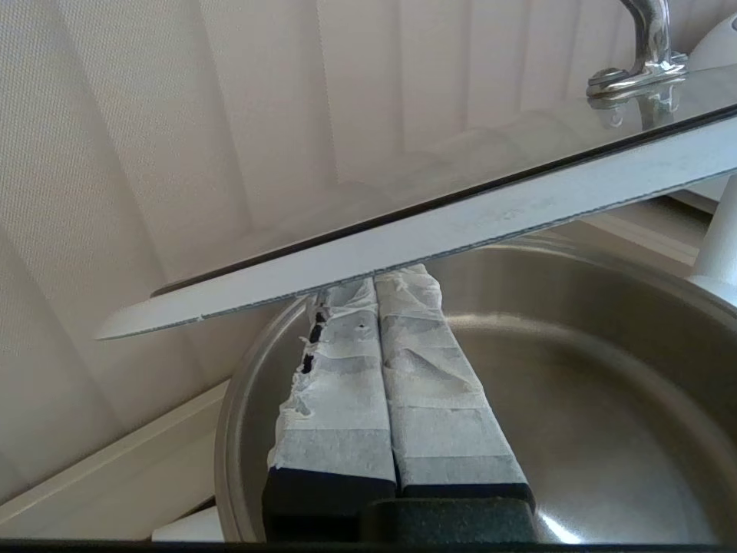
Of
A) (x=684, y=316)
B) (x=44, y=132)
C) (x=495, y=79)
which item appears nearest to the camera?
(x=44, y=132)

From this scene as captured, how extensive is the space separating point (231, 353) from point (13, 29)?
0.868 feet

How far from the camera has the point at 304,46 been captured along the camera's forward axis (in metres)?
0.326

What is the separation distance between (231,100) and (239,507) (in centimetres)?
23.8

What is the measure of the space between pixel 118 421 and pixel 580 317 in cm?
35.9

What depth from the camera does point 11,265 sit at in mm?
269

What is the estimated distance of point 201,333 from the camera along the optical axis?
1.236 feet

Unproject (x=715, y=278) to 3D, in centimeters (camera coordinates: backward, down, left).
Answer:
(-41.2, 0.2, -27.4)

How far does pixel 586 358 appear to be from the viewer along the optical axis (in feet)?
1.249

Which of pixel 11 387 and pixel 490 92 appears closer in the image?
pixel 11 387

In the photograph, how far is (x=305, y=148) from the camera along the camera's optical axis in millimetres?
363

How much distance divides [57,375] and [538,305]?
35.3 centimetres

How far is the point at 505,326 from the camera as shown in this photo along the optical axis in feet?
1.337

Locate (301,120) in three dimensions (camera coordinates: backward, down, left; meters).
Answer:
(-0.350, -0.111, 0.048)

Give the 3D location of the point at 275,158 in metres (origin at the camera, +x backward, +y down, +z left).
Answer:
(-0.352, -0.084, 0.067)

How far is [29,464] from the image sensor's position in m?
0.329

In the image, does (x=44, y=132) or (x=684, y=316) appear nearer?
(x=44, y=132)

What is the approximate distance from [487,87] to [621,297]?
22.0 cm

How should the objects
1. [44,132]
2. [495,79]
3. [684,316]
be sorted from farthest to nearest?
[495,79]
[684,316]
[44,132]

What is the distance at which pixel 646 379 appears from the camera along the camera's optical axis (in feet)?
1.157

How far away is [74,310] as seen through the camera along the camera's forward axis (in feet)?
1.003

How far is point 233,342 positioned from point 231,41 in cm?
22.8
